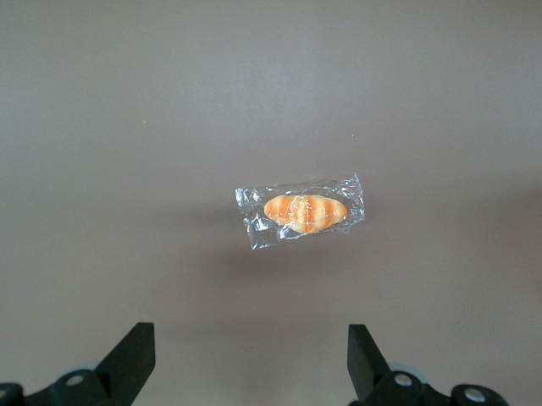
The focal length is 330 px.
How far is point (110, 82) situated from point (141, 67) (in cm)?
5.6

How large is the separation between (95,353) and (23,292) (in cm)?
16.8

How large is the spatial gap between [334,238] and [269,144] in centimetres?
19.5

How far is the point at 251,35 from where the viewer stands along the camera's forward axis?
1.641ft

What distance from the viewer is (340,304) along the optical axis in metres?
0.588

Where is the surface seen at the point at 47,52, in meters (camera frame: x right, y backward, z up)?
(-0.349, -0.503, 0.239)

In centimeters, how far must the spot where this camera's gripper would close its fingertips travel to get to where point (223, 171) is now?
40.1

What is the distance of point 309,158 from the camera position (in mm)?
538

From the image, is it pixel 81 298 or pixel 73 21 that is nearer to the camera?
pixel 73 21

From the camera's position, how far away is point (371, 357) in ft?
0.382

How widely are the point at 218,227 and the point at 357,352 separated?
0.448 m

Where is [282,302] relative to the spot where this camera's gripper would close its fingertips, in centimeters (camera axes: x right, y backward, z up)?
(2.8, -42.3, -11.7)

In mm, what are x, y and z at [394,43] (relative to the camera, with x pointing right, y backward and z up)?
(186, -503, 253)

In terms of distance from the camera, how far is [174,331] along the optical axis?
0.596 m

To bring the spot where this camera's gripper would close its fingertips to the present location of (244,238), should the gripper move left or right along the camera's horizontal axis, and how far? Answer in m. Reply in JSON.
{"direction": "left", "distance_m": 0.038}

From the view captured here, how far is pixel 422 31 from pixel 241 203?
38.7 centimetres

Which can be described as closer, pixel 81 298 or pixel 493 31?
pixel 493 31

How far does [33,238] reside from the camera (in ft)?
1.843

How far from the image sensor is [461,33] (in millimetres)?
500

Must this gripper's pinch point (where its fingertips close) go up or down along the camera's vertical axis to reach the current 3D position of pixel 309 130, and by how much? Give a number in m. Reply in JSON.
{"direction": "up", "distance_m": 0.177}

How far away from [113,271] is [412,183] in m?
0.534

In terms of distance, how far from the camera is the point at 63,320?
0.592 meters

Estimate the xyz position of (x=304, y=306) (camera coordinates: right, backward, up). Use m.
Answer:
(0.056, -0.589, -0.178)

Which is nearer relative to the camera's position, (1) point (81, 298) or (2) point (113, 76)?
(2) point (113, 76)

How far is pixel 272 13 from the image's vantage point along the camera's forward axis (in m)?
0.494
